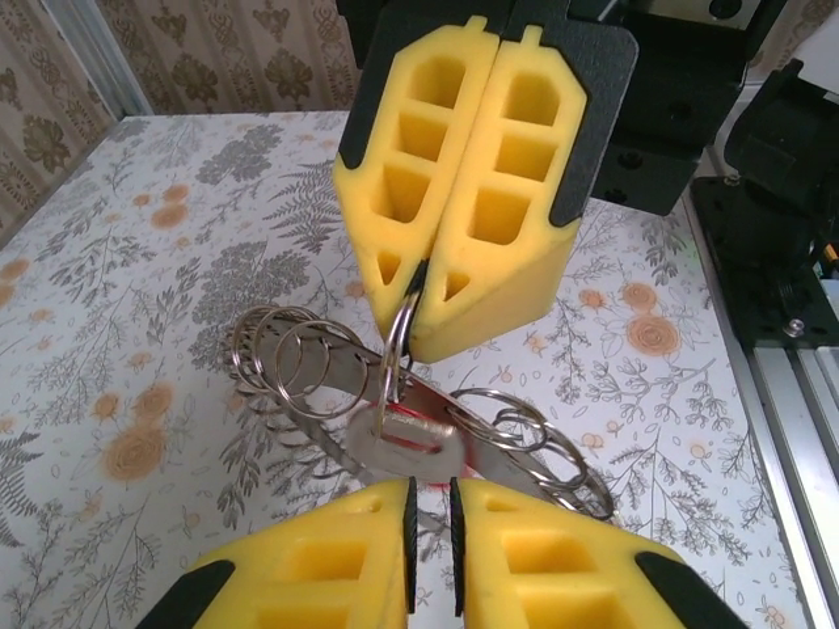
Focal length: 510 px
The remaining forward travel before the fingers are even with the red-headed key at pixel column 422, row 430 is 2 cm.
